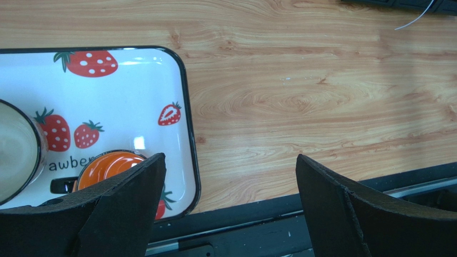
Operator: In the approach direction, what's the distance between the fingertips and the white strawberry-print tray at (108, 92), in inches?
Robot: 7.2 inches or so.
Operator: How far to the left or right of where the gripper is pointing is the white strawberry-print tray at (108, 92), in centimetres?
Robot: 18.5 centimetres left, approximately.
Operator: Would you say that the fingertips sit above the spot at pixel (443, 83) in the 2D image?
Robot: No.
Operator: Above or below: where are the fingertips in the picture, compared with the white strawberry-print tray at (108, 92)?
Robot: In the picture, the fingertips are below the white strawberry-print tray at (108, 92).
